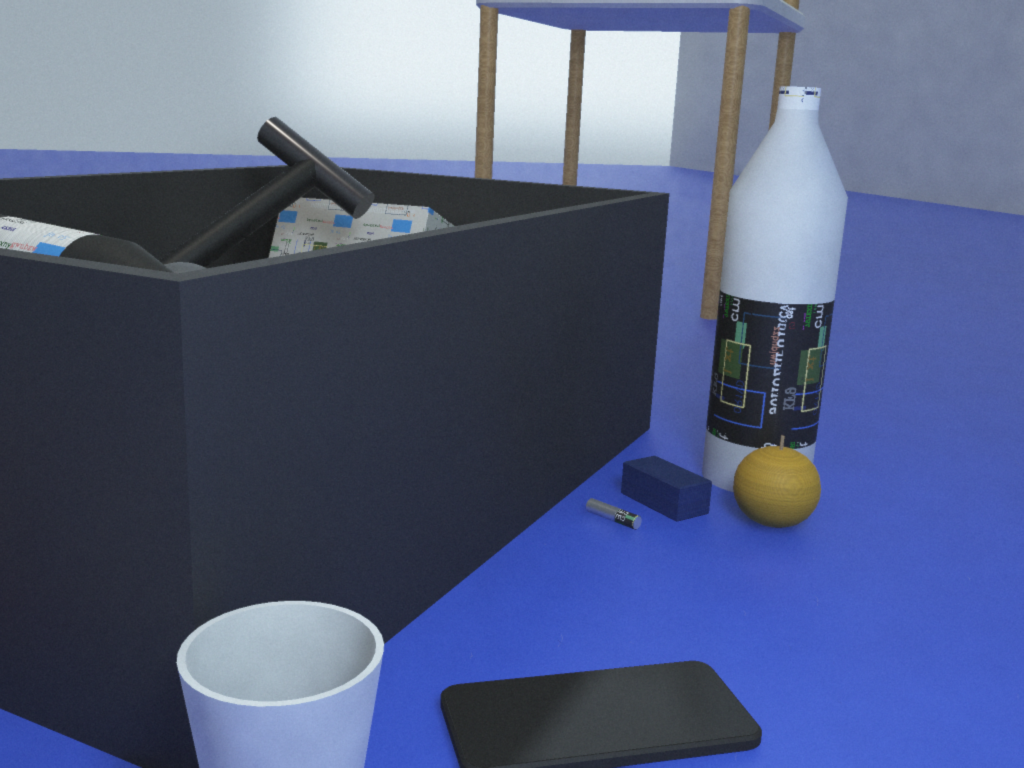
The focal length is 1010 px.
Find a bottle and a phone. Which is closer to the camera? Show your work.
Bottle: at (776, 293), depth ~ 75.2 cm
Phone: at (597, 718), depth ~ 48.0 cm
Depths: 48.0 < 75.2
Closer: phone
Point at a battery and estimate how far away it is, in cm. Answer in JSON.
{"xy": [613, 513], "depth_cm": 72.7}
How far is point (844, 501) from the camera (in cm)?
79.2
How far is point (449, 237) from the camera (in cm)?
54.8
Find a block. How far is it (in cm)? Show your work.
Pixel: (666, 488)
Edge pixels: (623, 469), (709, 508)
Apparent size = sqrt((709 - 623)**2 + (508 - 469)**2) = 94 px
Physical size ~ 7.1 cm
Depth = focal length * physical size / apparent size = 1010 * 7.1 / 94 = 76.3 cm
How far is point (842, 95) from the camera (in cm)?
440.2
